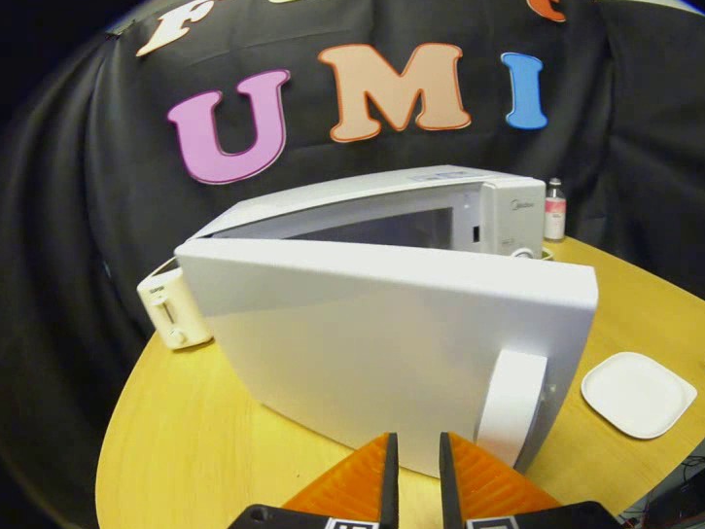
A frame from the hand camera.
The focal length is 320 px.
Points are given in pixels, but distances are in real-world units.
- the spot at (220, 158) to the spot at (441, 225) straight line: 56 centimeters
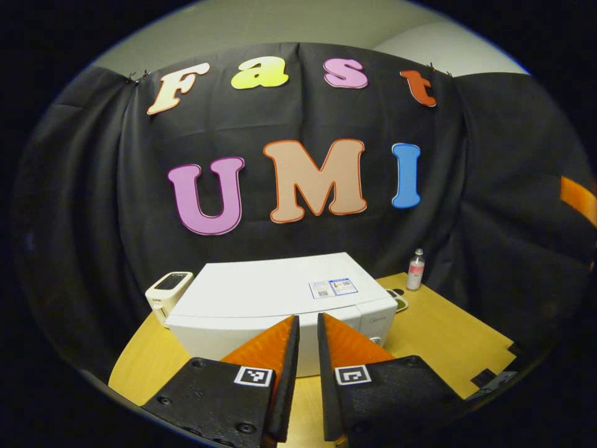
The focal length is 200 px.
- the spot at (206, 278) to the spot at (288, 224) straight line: 34 centimeters
